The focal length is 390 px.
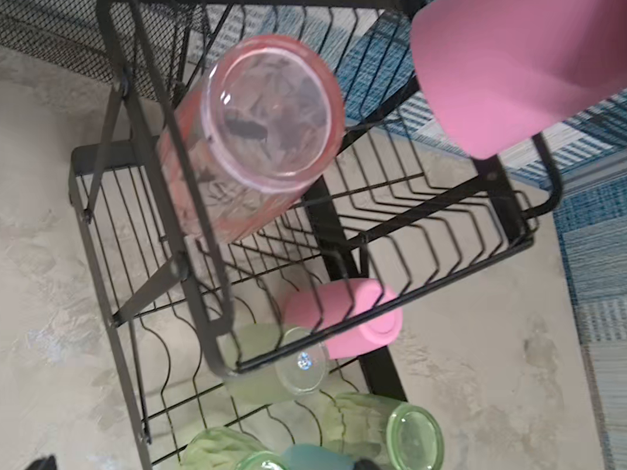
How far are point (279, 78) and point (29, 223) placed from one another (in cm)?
31.7

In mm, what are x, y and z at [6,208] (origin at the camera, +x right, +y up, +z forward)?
(-303, 26, 327)

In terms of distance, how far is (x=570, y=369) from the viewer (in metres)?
0.785

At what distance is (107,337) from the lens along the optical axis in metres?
0.352

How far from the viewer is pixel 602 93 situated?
20.1 centimetres

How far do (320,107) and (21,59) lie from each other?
0.406m

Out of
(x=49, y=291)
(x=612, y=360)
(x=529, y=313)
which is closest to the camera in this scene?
(x=49, y=291)

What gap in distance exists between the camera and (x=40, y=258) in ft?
1.098

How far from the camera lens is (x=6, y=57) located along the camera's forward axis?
0.371 metres

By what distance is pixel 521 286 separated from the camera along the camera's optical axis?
78.0 centimetres

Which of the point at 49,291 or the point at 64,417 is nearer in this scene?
the point at 64,417

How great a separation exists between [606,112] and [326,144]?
73.6cm

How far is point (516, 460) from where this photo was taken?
64.6 centimetres

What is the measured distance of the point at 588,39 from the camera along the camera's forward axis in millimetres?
186

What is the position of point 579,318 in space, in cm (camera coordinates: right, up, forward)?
(46.5, -14.9, 88.5)

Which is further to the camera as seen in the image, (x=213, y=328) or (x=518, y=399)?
(x=518, y=399)

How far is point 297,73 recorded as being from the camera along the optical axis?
17.7cm

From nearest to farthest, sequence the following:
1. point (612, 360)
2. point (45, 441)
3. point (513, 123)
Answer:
point (513, 123), point (45, 441), point (612, 360)

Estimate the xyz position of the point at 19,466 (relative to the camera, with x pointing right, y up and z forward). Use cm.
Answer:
(-25.3, -19.0, 27.8)

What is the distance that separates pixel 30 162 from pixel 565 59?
0.421m

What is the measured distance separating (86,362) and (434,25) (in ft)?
1.190

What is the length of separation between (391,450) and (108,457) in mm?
264
